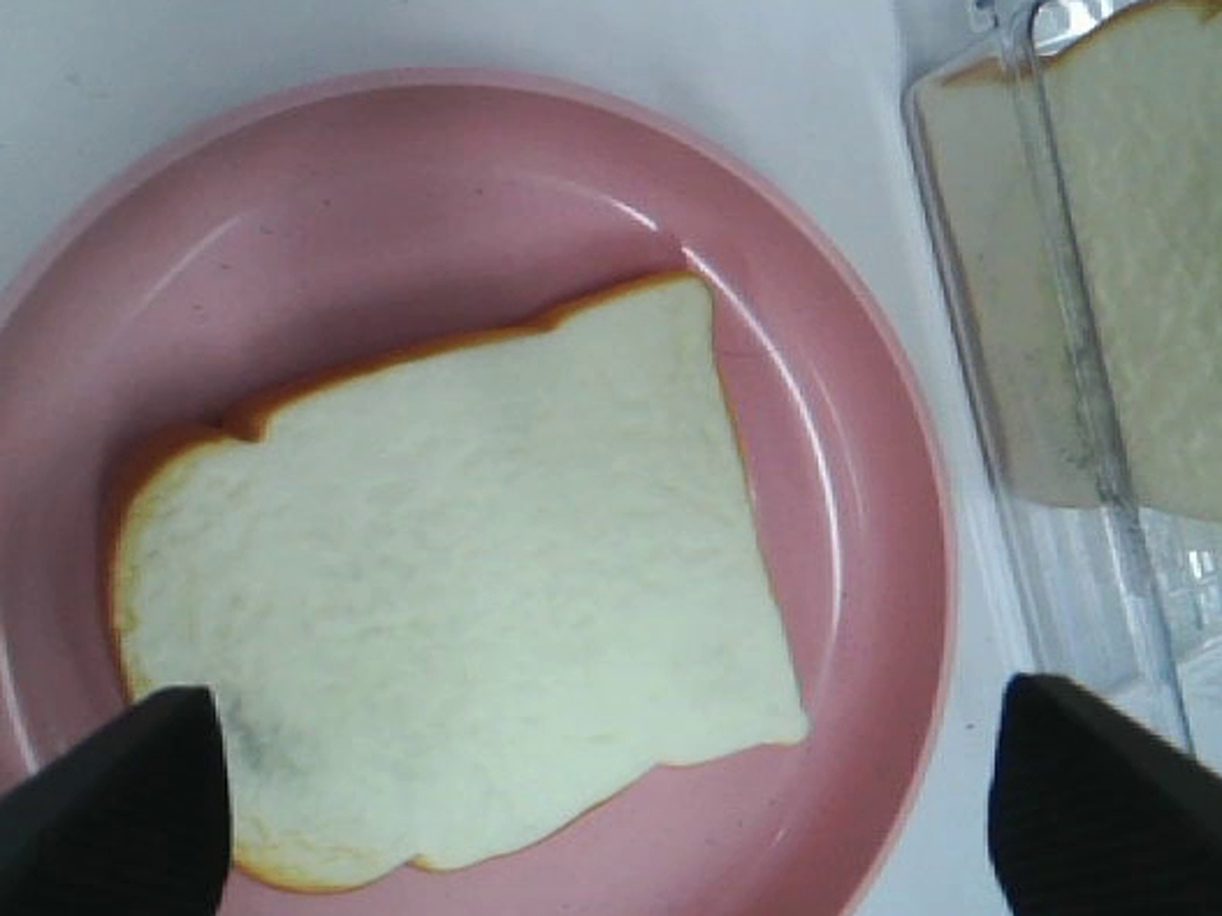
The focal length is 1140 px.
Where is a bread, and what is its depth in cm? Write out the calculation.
Position in the image: (464, 594)
Opposite edges: (381, 363), (523, 845)
Size in pixels = sqrt((523 - 381)**2 + (845 - 363)**2) = 502 px
True size ~ 9.9 cm
Depth = focal length * true size / size in pixels = 1140 * 9.9 / 502 = 22.5 cm
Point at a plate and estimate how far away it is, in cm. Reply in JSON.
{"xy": [358, 216], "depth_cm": 22.5}
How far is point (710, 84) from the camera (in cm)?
26.3
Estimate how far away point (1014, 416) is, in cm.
28.3
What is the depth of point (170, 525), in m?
0.204
